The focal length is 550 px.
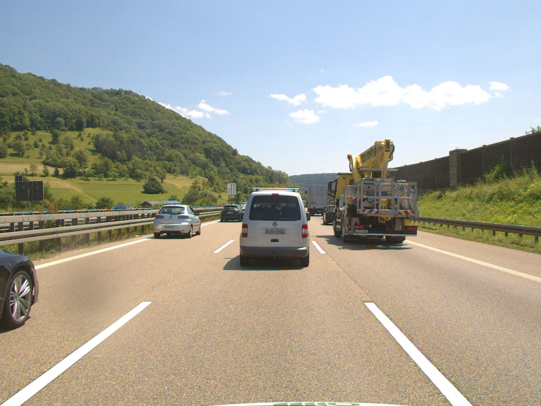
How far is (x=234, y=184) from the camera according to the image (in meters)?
77.4

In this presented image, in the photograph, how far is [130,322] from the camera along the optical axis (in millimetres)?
7070

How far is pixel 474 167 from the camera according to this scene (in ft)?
144

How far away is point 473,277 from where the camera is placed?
1131cm

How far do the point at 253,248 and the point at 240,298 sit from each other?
13.0 ft

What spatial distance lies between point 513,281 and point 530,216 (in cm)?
1786

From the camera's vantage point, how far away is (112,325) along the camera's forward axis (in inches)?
268

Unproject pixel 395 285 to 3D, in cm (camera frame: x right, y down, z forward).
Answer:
(236, 149, 1027)

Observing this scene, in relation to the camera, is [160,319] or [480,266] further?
[480,266]

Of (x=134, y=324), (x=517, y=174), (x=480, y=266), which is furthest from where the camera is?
(x=517, y=174)

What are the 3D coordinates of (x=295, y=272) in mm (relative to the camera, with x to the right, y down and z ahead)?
(564, 1482, 12188)

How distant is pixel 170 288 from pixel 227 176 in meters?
67.8

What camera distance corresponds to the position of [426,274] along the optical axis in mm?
11867

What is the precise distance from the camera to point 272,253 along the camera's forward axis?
41.6 ft

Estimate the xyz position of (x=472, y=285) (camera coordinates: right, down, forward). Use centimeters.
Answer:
(383, 149, 1026)

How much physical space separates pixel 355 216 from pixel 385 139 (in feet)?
10.1

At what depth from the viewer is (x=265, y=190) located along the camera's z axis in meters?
14.6

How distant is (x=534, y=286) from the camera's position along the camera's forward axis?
33.2ft

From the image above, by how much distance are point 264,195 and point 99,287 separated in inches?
176

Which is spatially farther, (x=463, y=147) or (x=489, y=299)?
(x=463, y=147)

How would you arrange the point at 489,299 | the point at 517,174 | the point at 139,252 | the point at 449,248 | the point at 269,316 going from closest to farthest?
the point at 269,316
the point at 489,299
the point at 139,252
the point at 449,248
the point at 517,174

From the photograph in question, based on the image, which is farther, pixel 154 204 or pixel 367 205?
pixel 154 204

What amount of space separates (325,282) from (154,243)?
11.8 m
